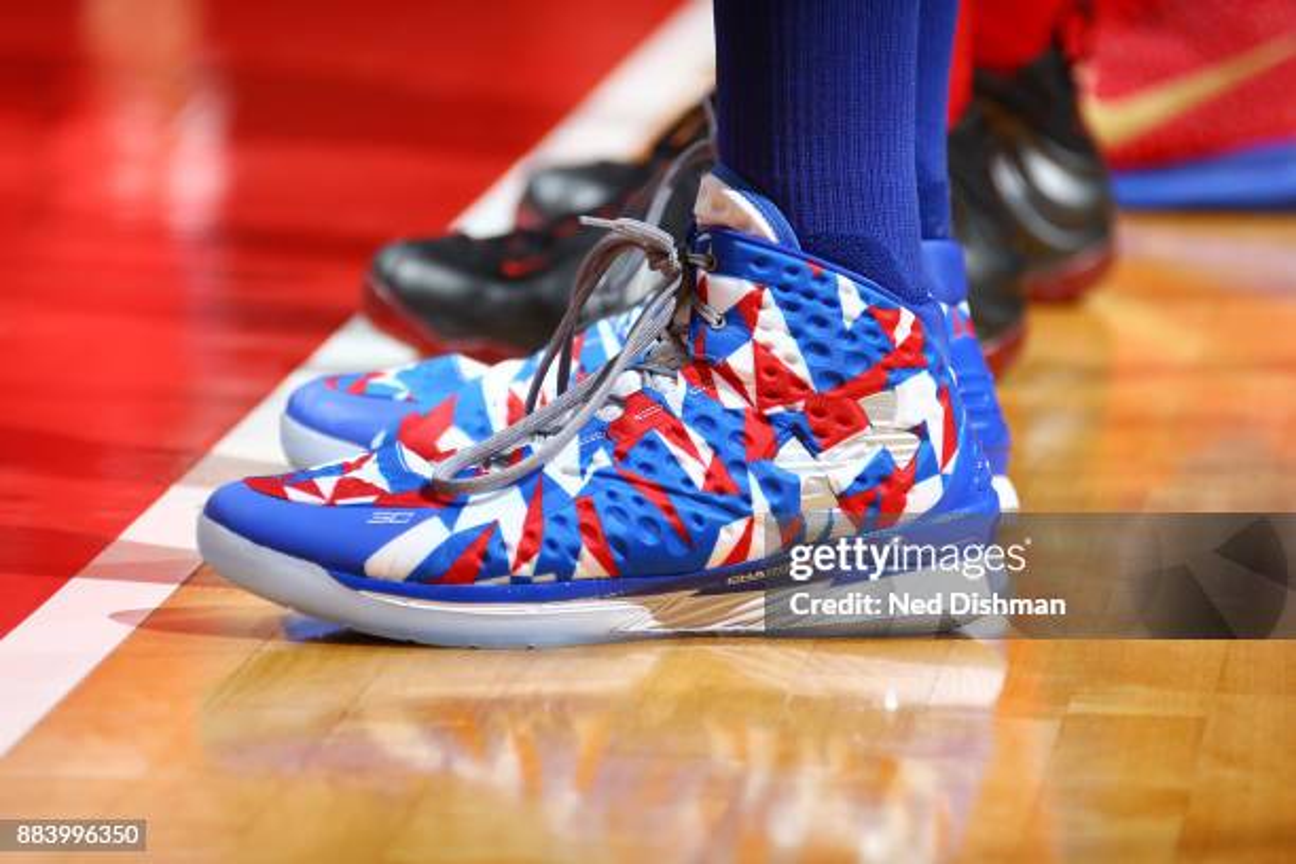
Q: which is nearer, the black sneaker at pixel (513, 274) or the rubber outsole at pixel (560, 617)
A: the rubber outsole
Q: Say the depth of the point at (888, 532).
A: 153 cm
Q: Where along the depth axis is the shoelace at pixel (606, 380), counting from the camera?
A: 152 cm
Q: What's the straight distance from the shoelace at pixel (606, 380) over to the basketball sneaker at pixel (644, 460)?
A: 4 cm
